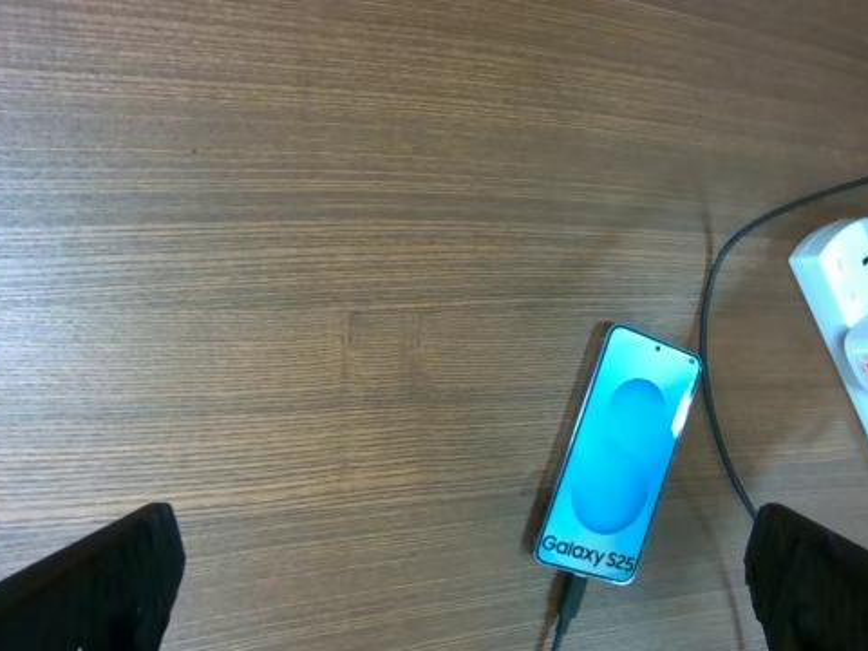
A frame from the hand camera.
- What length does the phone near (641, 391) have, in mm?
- Roughly 145 mm at its longest.
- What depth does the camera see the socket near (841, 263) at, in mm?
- The depth is 375 mm.
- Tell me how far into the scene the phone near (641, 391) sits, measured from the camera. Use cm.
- 35.1 cm, roughly.
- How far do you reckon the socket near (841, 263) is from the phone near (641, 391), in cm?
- About 16.0 cm, straight-line.
